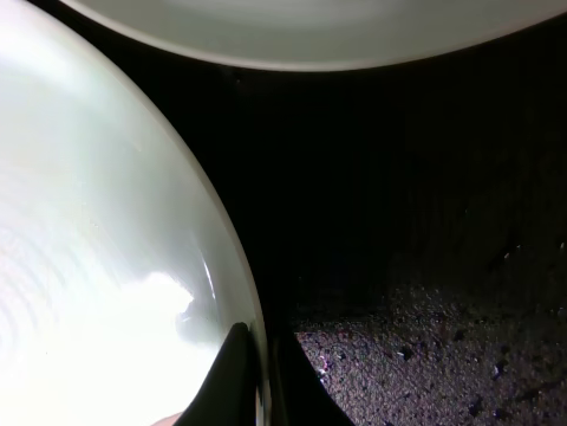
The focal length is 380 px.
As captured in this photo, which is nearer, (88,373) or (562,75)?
(562,75)

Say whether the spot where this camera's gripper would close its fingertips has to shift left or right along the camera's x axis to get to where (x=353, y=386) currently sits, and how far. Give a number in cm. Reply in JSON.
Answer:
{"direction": "right", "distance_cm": 2.6}

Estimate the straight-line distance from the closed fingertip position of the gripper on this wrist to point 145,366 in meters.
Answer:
0.03

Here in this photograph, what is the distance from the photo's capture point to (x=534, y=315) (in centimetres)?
8.9

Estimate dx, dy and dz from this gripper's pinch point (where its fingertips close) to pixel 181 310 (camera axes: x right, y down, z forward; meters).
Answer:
(-0.018, -0.009, 0.004)

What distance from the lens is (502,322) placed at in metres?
0.09

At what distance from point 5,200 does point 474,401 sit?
0.13m

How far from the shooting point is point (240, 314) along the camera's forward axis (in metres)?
0.09

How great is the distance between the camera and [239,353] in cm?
7.5

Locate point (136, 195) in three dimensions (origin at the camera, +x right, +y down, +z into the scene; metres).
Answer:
(-0.037, -0.004, 0.093)

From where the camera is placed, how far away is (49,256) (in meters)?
0.10

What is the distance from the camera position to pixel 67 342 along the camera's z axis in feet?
0.34

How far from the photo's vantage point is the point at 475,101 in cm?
8.2

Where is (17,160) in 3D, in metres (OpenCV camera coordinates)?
(-0.070, -0.014, 0.094)

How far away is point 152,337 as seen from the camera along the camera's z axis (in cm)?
10.1

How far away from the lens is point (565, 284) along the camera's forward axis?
0.284 ft

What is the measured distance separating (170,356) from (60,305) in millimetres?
35

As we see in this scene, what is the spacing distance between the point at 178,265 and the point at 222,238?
1.5cm

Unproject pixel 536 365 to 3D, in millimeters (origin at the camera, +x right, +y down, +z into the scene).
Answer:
(57, 34, 91)

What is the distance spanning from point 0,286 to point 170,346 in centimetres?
5.3

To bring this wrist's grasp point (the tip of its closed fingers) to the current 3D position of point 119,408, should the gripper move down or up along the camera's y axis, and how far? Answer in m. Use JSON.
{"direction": "down", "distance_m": 0.022}

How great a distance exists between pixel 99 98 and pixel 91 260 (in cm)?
4.2
